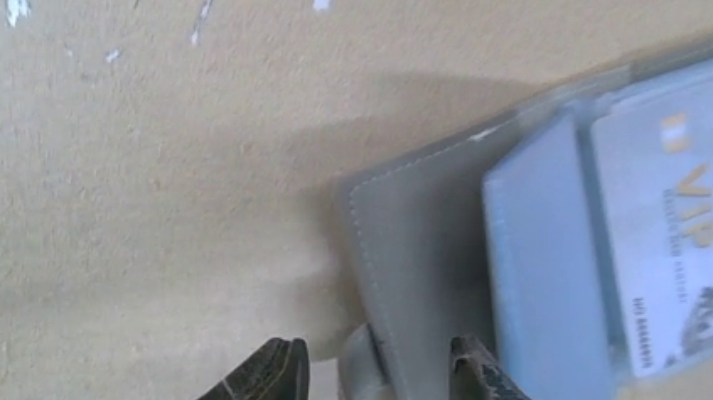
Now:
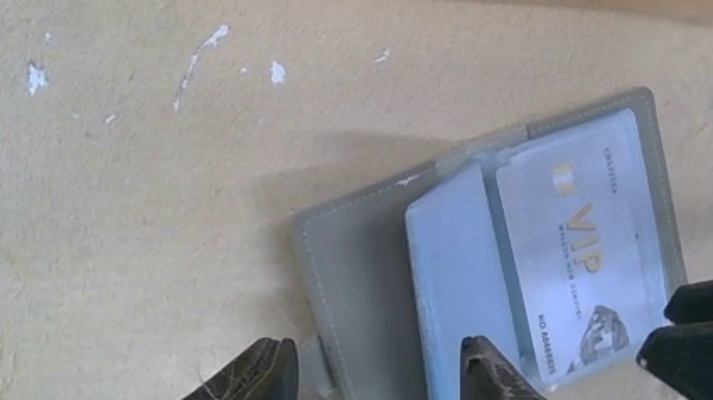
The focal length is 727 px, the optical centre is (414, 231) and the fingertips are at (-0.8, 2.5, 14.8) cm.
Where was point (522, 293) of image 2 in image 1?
[616, 272]
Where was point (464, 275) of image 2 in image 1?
[548, 252]
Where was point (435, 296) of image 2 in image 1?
[515, 278]
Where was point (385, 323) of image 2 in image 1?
[448, 308]
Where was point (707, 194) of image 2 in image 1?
out of view
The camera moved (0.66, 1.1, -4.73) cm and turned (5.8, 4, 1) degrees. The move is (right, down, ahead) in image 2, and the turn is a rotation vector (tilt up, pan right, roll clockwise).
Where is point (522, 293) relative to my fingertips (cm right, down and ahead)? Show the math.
Match in image 1: (616, 272)
Lens distortion: small
Corrected for the turn = (616, 272) rotated by (-5.8, -4, -1) degrees = (565, 342)
Parallax in y = 342 - 293 = 49 px
Pixels from centre = 342 - 231 = 111 px
Depth = (focal length * move down - pixels from centre * move ahead) / parallax = (727 * 1.1 - 111 * (-4.73)) / 49 = (799.7 - (-525.03)) / 49 = 1324.73 / 49 = 27.0 cm
Right of the camera = (x - centre x) * depth / focal length = (522 - 414) * 27.0 / 727 = 4.0 cm
Down from the camera = (y - centre y) * depth / focal length = (293 - 231) * 27.0 / 727 = 2.3 cm
From the fingertips = (right, down, depth) - fingertips = (4.0, 2.3, 27.0) - (-0.8, 2.5, 14.8) = (4.8, -0.2, 12.2) cm
If I closed now, would that point be between the fingertips? no
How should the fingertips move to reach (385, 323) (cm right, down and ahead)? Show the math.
Match in image 1: (448, 308)
Lens distortion: small
Corrected for the turn = (448, 308) rotated by (-5.8, -4, -1) degrees = (399, 383)
Parallax in y = 383 - 323 = 60 px
Pixels from centre = 383 - 231 = 152 px
Depth = (focal length * move down - pixels from centre * move ahead) / parallax = (727 * 1.1 - 152 * (-4.73)) / 60 = (799.7 - (-718.96)) / 60 = 1518.66 / 60 = 25.3 cm
Right of the camera = (x - centre x) * depth / focal length = (385 - 414) * 25.3 / 727 = -1.0 cm
Down from the camera = (y - centre y) * depth / focal length = (323 - 231) * 25.3 / 727 = 3.2 cm
From the fingertips = (right, down, depth) - fingertips = (-1.0, 3.2, 25.3) - (-0.8, 2.5, 14.8) = (-0.2, 0.7, 10.5) cm
If I closed now, would that point be between the fingertips? no
